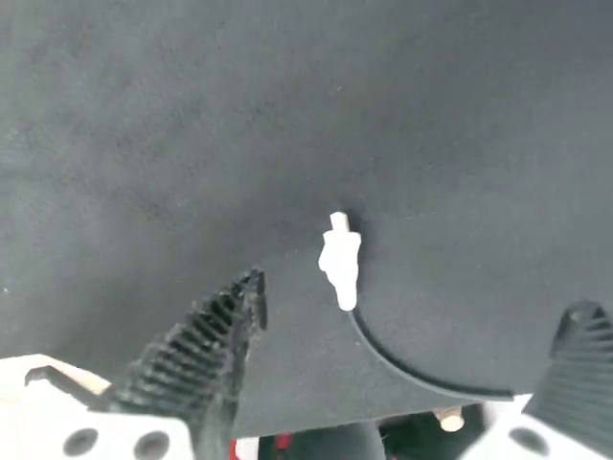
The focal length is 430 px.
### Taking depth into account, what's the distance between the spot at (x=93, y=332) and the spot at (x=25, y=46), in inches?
5.6 inches

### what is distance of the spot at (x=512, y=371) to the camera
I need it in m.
Approximately 0.238 metres.

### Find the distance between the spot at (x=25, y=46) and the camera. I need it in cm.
Estimated at 17.0 centimetres.

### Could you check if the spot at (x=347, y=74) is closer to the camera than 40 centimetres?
yep

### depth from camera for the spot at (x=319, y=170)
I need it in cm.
The depth is 19.0 centimetres.

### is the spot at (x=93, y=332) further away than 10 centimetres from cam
yep

